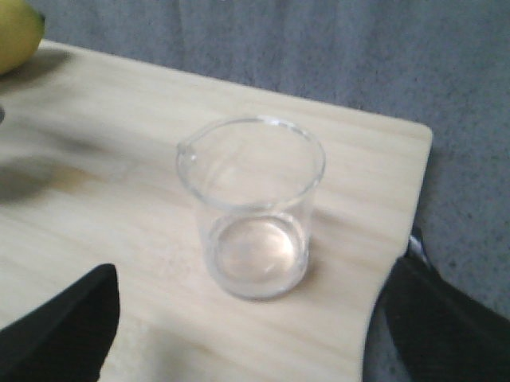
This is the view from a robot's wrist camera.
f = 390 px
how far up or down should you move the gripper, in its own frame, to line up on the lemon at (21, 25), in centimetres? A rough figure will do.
8 cm up
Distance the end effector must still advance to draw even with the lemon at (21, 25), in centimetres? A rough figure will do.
19 cm
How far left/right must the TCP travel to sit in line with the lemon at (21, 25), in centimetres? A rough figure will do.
16 cm to the left
